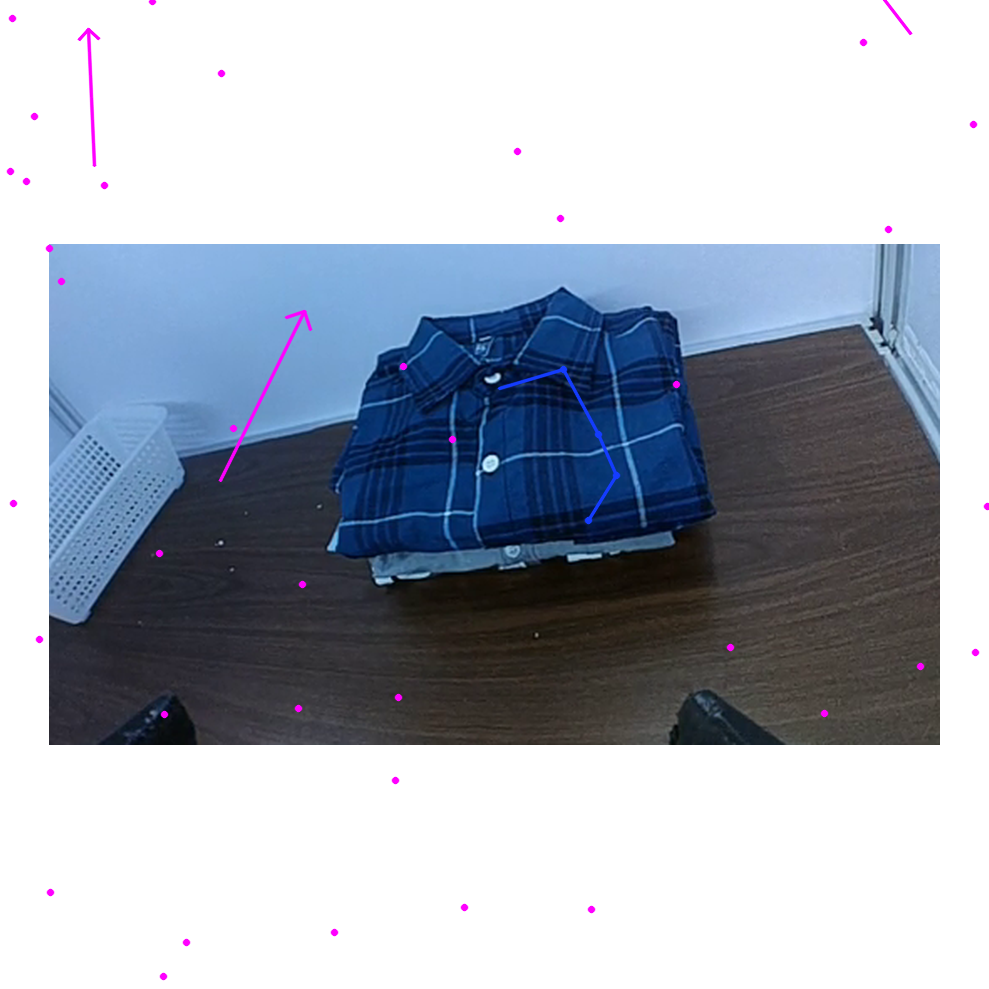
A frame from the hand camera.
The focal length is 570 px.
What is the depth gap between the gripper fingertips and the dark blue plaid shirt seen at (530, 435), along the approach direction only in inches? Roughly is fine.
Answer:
Approximately 11 inches.
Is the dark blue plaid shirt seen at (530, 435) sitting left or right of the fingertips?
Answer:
Right, that's it.
